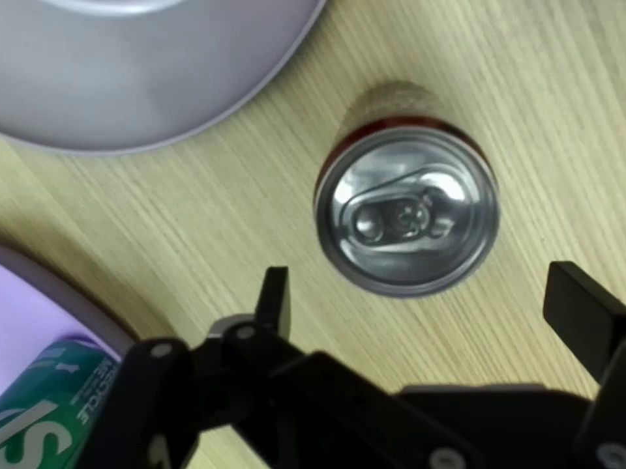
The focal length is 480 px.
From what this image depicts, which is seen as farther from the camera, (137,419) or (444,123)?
(444,123)

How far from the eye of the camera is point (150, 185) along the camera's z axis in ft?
0.857

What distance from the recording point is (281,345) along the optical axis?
0.363ft

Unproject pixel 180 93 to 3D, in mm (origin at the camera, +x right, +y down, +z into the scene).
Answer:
(-64, -69, 235)

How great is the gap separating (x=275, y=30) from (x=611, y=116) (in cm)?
15.9

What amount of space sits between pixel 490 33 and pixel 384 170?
120 millimetres

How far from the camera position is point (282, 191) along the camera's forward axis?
25.3 centimetres

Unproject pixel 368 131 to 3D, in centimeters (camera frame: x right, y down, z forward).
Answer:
(1.6, -2.9, 13.4)

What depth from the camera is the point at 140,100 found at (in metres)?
0.239

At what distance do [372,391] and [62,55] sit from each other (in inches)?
8.98

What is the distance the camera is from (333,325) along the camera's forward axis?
0.922 feet

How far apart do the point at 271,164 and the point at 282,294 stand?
124 millimetres

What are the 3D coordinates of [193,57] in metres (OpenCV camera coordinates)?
(-0.056, -0.083, 0.227)

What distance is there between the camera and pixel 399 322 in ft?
0.901

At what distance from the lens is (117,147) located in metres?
0.245

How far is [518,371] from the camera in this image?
27.7 cm

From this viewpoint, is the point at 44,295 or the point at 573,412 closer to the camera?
the point at 573,412

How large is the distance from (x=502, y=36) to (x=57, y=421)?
10.95 inches

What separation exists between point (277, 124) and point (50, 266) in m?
0.164

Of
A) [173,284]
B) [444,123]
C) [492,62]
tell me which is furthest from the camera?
[173,284]

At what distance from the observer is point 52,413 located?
24.1cm

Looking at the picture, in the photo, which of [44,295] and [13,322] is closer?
[44,295]

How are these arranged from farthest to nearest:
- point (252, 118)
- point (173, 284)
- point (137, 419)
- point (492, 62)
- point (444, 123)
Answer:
1. point (173, 284)
2. point (252, 118)
3. point (492, 62)
4. point (444, 123)
5. point (137, 419)
